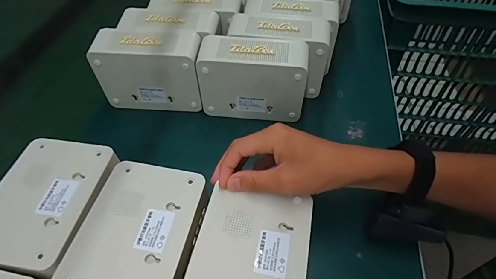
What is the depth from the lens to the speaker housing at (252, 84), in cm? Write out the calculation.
Opposite edges: (196, 75), (307, 75)
Actual size parallel to the image plane ≈ 15.4 cm
Apparent size = 307 − 196 = 111 px
Focal length ≈ 310 px
Depth = focal length × actual size ÷ apparent size = 310 × 15.4 ÷ 111 = 43.0 cm
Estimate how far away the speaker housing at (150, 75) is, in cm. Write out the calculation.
Opposite edges: (86, 58), (196, 58)
Actual size parallel to the image plane ≈ 15.9 cm
Apparent size = 196 − 86 = 110 px
Depth = focal length × actual size ÷ apparent size = 310 × 15.9 ÷ 110 = 44.8 cm
